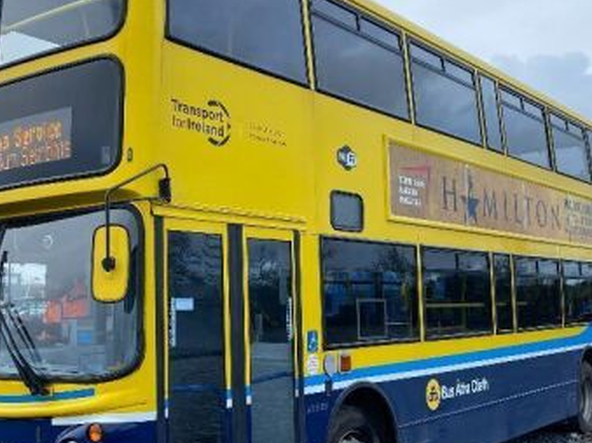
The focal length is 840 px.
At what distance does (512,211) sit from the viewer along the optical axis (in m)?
10.3

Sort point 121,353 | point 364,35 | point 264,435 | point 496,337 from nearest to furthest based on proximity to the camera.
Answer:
point 121,353, point 264,435, point 364,35, point 496,337

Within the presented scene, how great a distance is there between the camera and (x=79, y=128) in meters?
5.31

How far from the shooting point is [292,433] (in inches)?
246

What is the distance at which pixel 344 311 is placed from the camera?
7015 millimetres

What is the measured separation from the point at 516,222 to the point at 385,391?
3759 mm

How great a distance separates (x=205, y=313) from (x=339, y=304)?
1712 millimetres

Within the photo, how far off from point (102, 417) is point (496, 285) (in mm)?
5957

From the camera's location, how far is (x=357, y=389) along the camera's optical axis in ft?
23.1

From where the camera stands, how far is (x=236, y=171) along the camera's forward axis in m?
5.99

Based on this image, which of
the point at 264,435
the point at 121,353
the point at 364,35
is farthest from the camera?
the point at 364,35

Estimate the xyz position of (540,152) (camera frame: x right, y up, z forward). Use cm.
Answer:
(321, 91, 1145)

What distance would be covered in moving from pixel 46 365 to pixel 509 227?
6.54 meters

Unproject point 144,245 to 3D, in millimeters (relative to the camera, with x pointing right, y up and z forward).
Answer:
(-935, -145, 5112)

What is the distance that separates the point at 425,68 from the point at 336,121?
2.05 metres

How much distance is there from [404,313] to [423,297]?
38 centimetres

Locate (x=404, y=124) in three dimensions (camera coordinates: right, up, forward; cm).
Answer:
(103, 93, 820)

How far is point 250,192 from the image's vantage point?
20.0ft

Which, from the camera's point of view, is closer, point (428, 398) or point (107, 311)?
point (107, 311)

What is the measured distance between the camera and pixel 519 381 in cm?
1006

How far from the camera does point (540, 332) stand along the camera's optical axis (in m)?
10.8

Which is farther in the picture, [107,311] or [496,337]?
[496,337]
